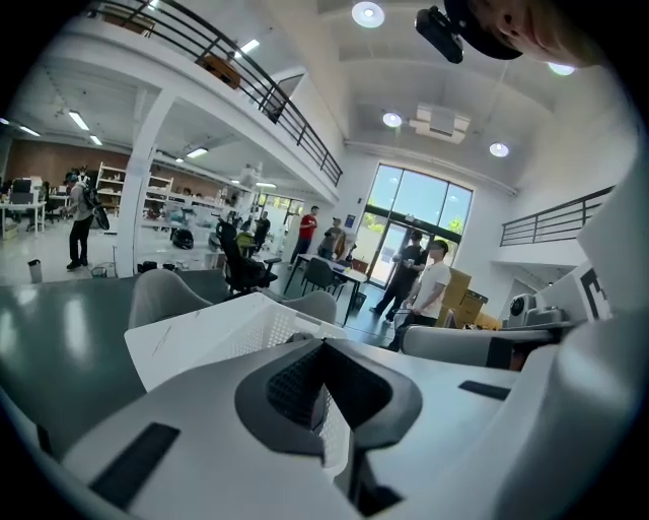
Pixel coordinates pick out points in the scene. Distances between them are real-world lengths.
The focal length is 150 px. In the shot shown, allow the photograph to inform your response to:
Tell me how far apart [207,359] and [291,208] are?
22.117 feet

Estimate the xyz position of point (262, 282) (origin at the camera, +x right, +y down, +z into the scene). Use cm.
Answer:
(-77.2, 26.2, 182.3)

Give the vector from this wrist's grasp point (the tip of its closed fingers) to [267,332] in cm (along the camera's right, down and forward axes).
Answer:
(-19.0, 17.3, 33.9)

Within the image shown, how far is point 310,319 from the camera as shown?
0.440m

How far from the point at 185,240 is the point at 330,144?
4.773 metres

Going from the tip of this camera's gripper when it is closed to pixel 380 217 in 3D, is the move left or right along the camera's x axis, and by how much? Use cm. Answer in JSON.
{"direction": "right", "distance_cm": 195.2}

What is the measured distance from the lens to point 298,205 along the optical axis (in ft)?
20.498

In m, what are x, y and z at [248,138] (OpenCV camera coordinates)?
(-1.275, -2.094, 2.035)

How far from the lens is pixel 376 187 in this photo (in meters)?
5.036

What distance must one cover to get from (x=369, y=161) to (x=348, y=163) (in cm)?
80.1

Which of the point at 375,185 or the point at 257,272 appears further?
the point at 375,185

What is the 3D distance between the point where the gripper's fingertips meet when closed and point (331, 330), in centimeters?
36.0

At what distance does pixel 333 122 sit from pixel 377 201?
10.050ft

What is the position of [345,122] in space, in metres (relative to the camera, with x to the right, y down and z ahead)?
(0.707, -4.661, 4.055)

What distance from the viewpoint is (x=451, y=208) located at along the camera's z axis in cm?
417.3

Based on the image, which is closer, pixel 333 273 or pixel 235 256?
pixel 235 256

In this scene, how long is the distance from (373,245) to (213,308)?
5.071m

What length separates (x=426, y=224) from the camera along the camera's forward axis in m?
4.509

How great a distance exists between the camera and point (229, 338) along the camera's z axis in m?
0.270

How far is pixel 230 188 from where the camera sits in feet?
7.870

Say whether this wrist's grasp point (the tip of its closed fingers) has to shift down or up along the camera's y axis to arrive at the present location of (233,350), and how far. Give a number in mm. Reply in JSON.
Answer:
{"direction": "down", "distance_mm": 147}

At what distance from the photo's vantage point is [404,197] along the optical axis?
186.86 inches

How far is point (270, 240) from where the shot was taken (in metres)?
6.599

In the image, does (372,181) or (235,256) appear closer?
(235,256)

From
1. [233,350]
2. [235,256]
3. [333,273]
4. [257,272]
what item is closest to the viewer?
[233,350]

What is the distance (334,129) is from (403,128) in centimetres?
222.4

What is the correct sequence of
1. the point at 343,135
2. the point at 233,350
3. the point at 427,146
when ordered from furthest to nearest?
the point at 343,135 > the point at 427,146 > the point at 233,350
